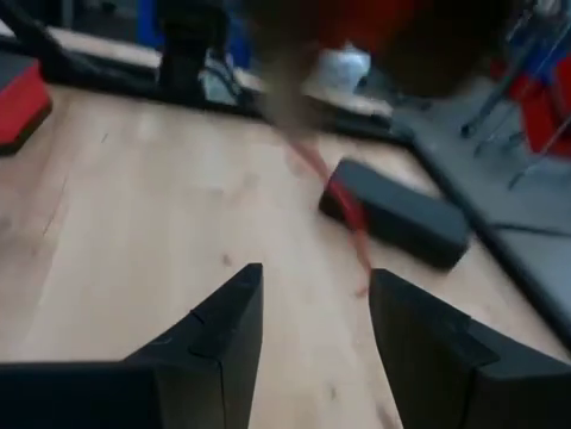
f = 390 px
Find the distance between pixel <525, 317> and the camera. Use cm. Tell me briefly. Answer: 38.8 cm or so.
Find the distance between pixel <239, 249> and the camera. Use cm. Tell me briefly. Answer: 33.9 cm or so.
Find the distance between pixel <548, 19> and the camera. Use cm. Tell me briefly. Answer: 265.5 cm or so.
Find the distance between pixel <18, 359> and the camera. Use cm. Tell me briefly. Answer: 21.7 cm or so.
